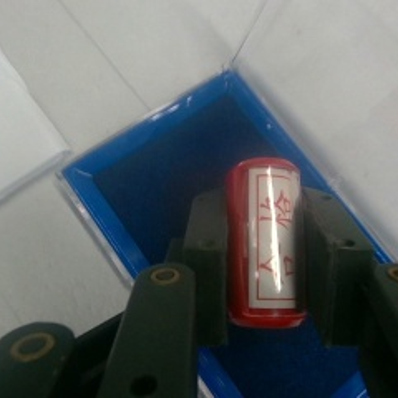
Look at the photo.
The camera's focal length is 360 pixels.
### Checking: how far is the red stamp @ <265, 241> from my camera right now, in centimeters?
Depth: 8.8 cm.

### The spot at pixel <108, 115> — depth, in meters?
The spot at pixel <108, 115> sits about 0.165 m away.

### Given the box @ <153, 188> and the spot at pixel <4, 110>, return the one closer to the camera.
The box @ <153, 188> is nearer the lens.

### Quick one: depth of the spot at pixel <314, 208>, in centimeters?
About 8.8 cm from the camera.

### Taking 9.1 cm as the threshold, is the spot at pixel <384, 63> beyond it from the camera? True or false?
True.

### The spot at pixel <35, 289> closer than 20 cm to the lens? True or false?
True.

